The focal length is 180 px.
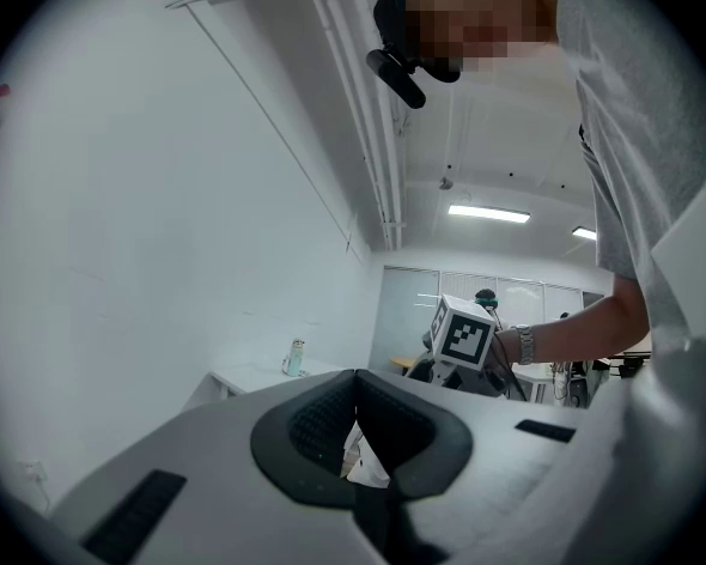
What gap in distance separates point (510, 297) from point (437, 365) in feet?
12.441

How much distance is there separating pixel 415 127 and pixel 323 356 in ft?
10.786

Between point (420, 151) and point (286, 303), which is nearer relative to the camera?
point (286, 303)

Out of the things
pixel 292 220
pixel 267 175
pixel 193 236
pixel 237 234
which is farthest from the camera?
pixel 292 220

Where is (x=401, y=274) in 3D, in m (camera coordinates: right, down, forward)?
(0.949, -0.153, 3.448)

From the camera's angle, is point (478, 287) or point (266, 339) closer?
point (266, 339)

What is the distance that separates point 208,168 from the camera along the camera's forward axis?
58.4 centimetres

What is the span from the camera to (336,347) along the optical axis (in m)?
2.215

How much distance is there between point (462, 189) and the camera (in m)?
2.565

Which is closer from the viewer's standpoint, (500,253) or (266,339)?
(266,339)

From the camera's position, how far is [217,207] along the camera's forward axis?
0.675 meters

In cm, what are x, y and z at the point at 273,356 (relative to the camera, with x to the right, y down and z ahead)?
(-55.3, 51.3, 114.3)

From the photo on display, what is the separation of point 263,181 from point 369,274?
283.4 cm

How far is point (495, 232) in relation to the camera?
308.4 cm

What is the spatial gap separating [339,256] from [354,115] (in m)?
1.434

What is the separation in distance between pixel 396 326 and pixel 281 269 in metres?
2.558

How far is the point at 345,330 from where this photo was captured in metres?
2.469

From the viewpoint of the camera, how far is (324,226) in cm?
169.4

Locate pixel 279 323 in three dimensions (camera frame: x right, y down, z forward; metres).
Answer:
(-0.517, 0.291, 1.197)

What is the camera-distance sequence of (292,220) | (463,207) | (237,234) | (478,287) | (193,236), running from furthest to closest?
(478,287) → (463,207) → (292,220) → (237,234) → (193,236)

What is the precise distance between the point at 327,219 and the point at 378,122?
105.8cm

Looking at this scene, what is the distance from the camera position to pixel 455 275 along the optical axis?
3141 millimetres

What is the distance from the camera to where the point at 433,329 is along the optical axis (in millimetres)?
248
